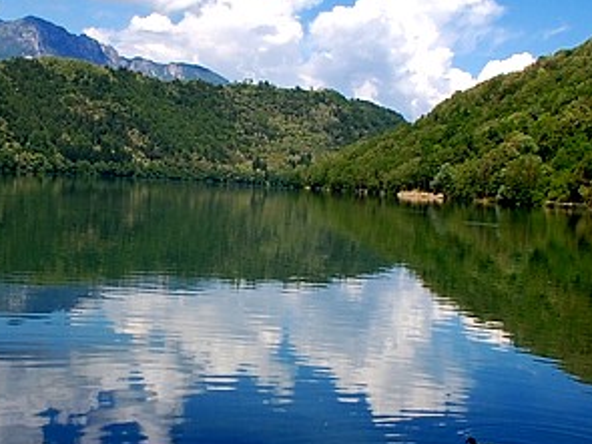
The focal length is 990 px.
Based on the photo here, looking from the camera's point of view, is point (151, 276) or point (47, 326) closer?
point (47, 326)

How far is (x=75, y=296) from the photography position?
138ft

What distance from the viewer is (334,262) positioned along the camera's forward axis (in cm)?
6709

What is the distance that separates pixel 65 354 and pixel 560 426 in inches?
573

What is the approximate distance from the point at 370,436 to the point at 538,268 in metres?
44.1

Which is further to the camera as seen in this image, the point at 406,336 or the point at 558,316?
the point at 558,316

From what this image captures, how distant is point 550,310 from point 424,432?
2377 cm

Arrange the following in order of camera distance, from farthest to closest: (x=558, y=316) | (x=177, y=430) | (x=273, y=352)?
(x=558, y=316) → (x=273, y=352) → (x=177, y=430)

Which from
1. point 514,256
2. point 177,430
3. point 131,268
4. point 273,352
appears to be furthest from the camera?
point 514,256

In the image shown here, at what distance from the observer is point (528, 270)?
64.4m

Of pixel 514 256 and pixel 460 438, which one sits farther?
pixel 514 256

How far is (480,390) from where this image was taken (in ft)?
97.6

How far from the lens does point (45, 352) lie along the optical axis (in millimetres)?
30308

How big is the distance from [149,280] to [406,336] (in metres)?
16.4

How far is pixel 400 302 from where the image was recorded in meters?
47.9

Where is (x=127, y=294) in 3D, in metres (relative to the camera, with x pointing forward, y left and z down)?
(44.05, 7.59, 3.26)

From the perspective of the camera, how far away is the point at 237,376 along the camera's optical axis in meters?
29.1

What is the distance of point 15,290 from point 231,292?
1064 cm

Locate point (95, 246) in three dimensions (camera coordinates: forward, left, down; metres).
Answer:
(67.07, 13.78, 1.65)

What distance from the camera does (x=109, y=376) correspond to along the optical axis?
27.8 meters

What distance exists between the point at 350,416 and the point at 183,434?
4.95 metres

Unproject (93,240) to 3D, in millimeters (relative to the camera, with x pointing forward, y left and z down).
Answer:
(72290, 15005, 1331)

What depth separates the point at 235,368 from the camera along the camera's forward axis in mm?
30239
